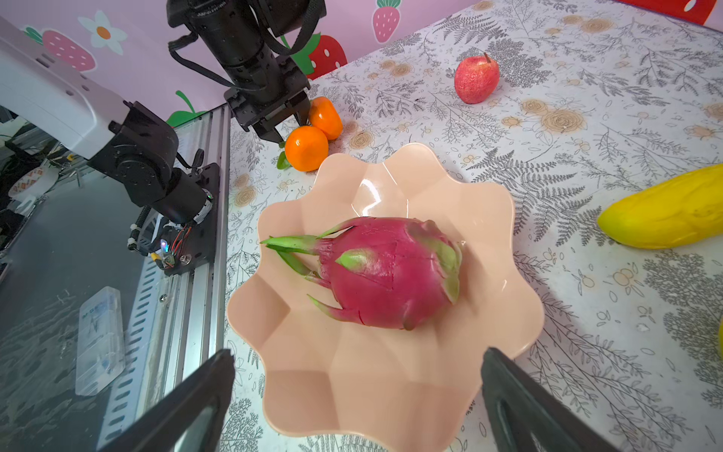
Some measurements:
[request] With equal real widths, which would appear wider in the image: the magenta dragon fruit at pixel column 390, row 262 or the red-pink fruit at pixel column 478, row 71?
(A) the red-pink fruit
(B) the magenta dragon fruit
[reply] B
[request] In pixel coordinates where y counts downward from the top row, which of the magenta dragon fruit at pixel column 390, row 262 or the red-pink fruit at pixel column 478, row 71 has the smaller y value?
(A) the red-pink fruit
(B) the magenta dragon fruit
[reply] A
[request] Seen from the camera, would moving rightward make the gripper's sideways miss of the red-pink fruit at pixel column 478, row 71 worse?
(A) no
(B) yes
[reply] A
[request] If a hook dragged the red-pink fruit at pixel column 478, row 71 horizontally until it lined up with the picture's centre, would it move left or right?
(A) left
(B) right
[reply] A
[request] If the screen darkens row by row starting at the top, which of the red-pink fruit at pixel column 478, row 71 or the magenta dragon fruit at pixel column 390, row 262 goes dark first?
(A) the magenta dragon fruit
(B) the red-pink fruit
[reply] B
